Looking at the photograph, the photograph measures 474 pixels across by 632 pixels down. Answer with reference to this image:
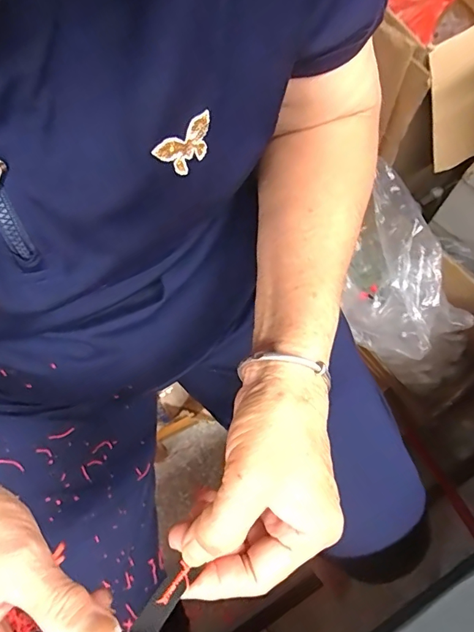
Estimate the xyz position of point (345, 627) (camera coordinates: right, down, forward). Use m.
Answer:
(0.229, 0.659, 0.879)

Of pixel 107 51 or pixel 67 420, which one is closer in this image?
pixel 107 51

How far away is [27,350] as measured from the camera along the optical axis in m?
0.316

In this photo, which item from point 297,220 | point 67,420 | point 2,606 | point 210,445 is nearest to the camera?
point 2,606

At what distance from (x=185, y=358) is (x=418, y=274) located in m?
0.552

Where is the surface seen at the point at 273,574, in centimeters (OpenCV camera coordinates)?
(1.8, 12.7, 20.6)

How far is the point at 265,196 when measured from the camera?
318mm

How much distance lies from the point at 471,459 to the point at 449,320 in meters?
0.347

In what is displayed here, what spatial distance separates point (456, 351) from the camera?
35.18 inches

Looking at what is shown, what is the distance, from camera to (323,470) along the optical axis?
21.1cm

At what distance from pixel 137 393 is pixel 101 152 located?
23.4cm

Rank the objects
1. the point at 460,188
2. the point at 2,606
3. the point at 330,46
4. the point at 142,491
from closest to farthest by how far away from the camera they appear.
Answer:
1. the point at 2,606
2. the point at 330,46
3. the point at 142,491
4. the point at 460,188

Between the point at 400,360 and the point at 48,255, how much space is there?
2.528 feet

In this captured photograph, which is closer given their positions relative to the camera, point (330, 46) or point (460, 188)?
point (330, 46)

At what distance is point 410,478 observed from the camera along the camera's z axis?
0.390 meters

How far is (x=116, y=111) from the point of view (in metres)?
0.184

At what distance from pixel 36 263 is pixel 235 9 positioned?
14.3 centimetres

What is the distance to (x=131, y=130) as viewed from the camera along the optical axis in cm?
18.8

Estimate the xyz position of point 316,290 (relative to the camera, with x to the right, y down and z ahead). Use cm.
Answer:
(4.5, -1.4, 25.2)

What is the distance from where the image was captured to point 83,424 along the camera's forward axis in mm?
402

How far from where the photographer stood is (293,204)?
0.938ft

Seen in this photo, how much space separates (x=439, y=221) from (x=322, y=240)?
768mm
